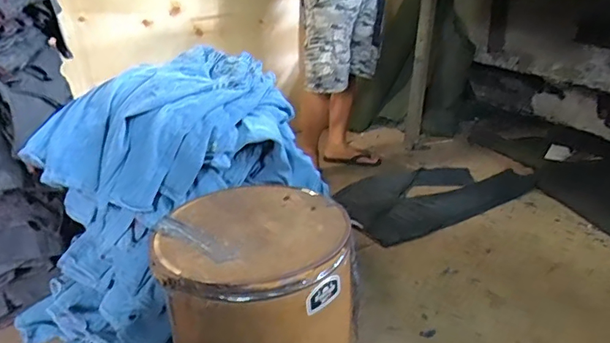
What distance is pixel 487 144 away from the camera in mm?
2125

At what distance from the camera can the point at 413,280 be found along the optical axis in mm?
1351

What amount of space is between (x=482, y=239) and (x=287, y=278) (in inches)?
37.94

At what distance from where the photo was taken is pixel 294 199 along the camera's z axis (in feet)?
3.137

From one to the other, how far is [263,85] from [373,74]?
33.51 inches

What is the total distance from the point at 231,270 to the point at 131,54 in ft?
4.744

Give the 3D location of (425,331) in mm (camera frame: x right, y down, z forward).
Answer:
(294, 389, 1166)

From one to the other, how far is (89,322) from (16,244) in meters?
0.252

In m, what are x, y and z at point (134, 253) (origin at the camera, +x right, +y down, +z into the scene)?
(-0.399, 0.191, 1.117)

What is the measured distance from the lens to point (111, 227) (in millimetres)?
1070

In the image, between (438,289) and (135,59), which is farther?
(135,59)

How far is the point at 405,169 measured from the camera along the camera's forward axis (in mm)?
2077

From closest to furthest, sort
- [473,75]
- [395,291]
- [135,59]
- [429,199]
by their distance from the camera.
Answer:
[395,291] < [429,199] < [135,59] < [473,75]

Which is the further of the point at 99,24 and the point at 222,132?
the point at 99,24

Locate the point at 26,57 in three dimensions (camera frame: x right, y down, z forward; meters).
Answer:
(-0.608, -0.249, 1.041)

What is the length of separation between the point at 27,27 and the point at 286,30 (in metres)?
1.425

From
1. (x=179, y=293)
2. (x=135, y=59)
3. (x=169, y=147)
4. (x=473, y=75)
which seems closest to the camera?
(x=179, y=293)

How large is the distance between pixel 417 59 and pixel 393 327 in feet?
4.219

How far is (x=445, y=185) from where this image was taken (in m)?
1.879

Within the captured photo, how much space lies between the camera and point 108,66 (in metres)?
1.878

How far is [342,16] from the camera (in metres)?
1.742

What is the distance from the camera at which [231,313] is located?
758 mm
